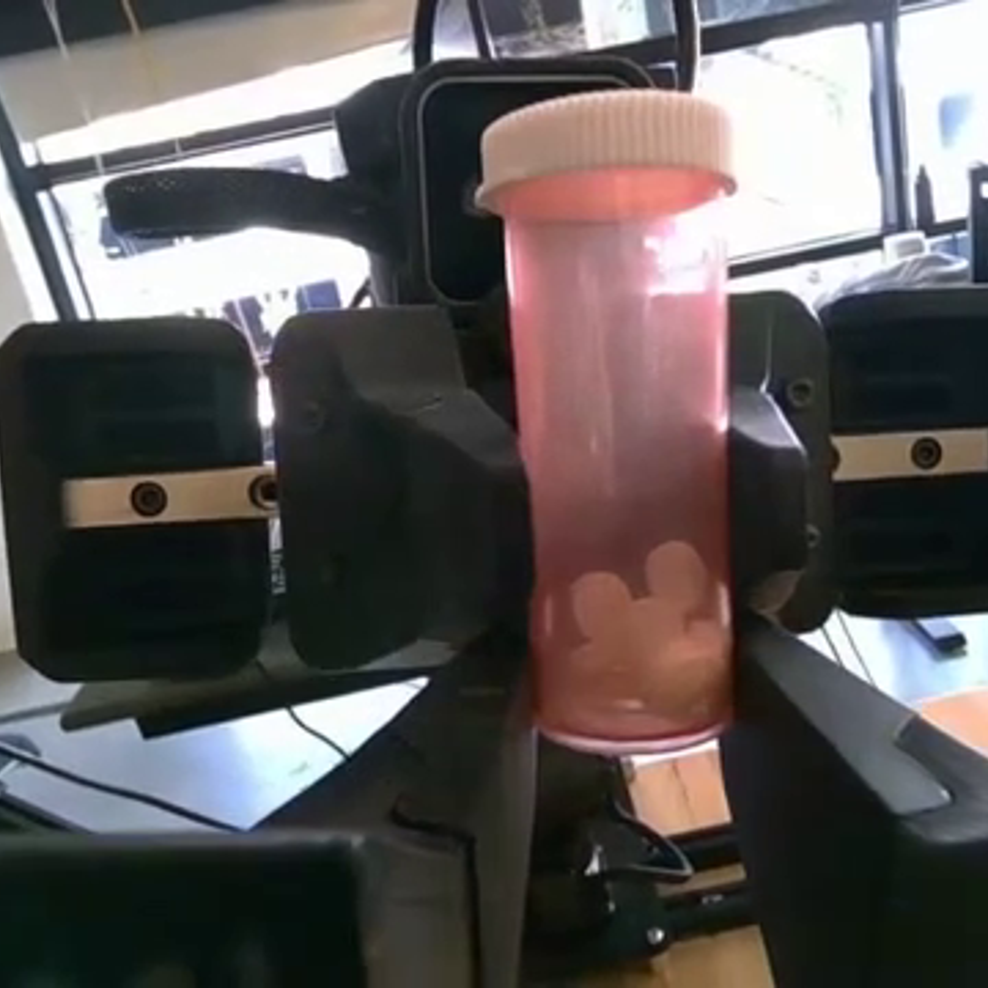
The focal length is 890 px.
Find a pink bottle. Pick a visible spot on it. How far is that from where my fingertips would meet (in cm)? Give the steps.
Where the fingertips would meet: at (632, 645), depth ≈ 10.9 cm
Pink bottle: at (610, 163), depth ≈ 8.7 cm
Ahead = object depth − fingertip depth = 8.7 − 10.9 = -2.2 cm
Right of the fingertips ≈ -0.4 cm
Down from the fingertips ≈ -5.1 cm
Straight-line distance = √(ahead² + right² + down²) = √((-2.2)² + (-0.4)² + (-5.1)²) = 5.6 cm
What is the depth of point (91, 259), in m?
3.36
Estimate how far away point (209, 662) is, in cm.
14.8
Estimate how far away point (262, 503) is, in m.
0.15
